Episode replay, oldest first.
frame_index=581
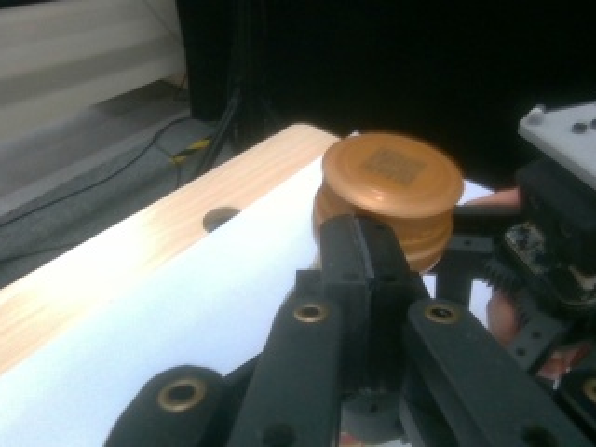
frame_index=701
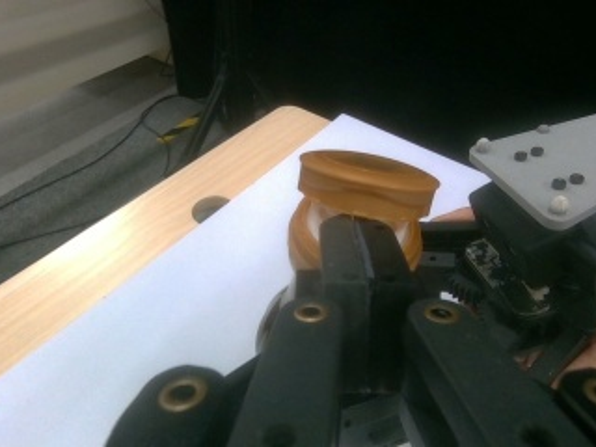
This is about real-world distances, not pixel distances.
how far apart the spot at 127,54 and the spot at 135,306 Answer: About 153.0 centimeters
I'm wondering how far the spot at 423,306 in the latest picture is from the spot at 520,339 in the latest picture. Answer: About 11.4 centimeters
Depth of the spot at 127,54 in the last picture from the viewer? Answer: About 159.4 centimeters
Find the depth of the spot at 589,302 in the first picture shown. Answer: About 14.3 centimeters
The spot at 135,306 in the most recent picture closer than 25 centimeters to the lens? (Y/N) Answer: N
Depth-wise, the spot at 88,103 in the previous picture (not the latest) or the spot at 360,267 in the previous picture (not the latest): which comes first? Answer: The spot at 360,267 in the previous picture (not the latest)
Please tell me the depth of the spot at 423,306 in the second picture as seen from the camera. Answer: About 7.4 centimeters
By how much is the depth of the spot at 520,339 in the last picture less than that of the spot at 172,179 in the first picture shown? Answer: 144.8 centimeters
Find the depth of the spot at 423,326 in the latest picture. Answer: About 6.8 centimeters
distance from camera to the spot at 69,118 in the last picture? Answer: About 173.9 centimeters
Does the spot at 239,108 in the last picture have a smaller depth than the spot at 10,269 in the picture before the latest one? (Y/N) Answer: N
